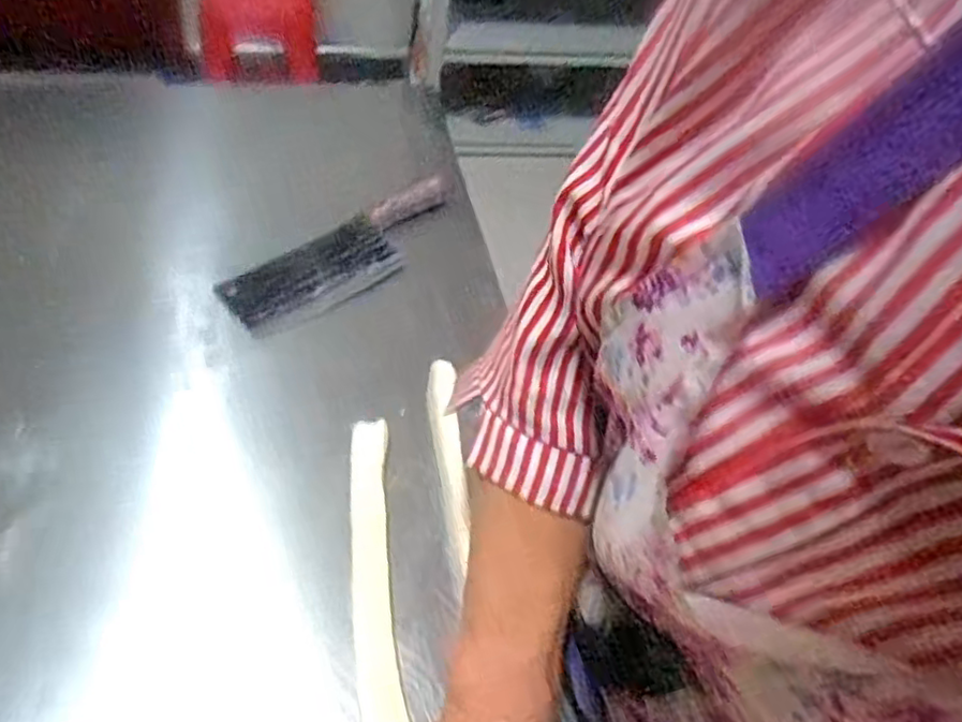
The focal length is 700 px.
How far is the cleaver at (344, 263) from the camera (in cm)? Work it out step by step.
Edge pixels: (225, 308), (448, 194)
True span: about 24.4 cm
Span in the image = sqrt((448 - 225)^2 + (308 - 194)^2) = 250 px
Distance from the camera = focal length * true span / span in the image = 700 * 24.4 / 250 = 68.3 cm
